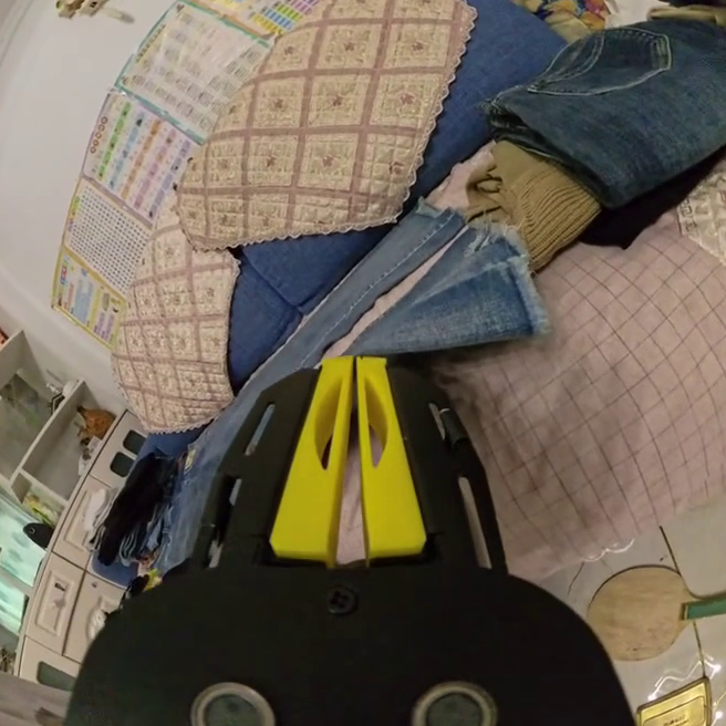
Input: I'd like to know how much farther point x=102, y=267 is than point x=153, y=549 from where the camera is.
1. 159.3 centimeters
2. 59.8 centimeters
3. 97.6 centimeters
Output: 2
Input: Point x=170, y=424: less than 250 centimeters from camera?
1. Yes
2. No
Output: 1
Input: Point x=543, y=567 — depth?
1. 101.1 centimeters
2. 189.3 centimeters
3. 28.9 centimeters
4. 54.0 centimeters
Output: 3
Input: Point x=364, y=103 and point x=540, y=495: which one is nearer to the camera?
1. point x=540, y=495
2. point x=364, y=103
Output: 1
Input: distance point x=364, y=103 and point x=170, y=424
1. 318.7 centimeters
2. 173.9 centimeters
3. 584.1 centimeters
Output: 2
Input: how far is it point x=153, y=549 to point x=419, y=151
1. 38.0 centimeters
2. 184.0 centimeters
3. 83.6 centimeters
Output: 2
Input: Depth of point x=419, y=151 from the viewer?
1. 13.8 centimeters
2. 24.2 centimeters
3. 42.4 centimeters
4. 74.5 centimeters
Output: 4
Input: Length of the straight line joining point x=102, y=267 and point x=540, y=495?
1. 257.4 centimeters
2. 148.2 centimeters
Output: 1
